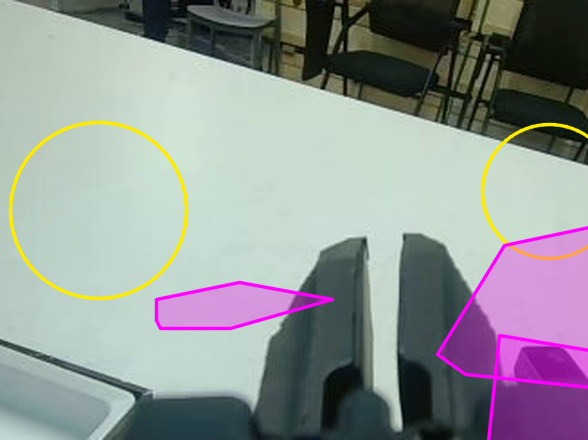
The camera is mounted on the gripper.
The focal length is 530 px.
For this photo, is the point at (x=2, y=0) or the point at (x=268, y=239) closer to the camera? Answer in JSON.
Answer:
{"result": "point at (x=268, y=239)"}
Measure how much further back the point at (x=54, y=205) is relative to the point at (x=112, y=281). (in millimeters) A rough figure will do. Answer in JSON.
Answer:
{"result_mm": 59}
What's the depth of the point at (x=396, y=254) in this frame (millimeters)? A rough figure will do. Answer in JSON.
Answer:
{"result_mm": 349}
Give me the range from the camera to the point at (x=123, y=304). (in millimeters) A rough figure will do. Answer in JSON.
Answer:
{"result_mm": 274}
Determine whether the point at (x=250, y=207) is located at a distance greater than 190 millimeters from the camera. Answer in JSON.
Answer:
{"result": true}
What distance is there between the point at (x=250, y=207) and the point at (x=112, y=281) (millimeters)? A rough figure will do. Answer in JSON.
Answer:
{"result_mm": 117}
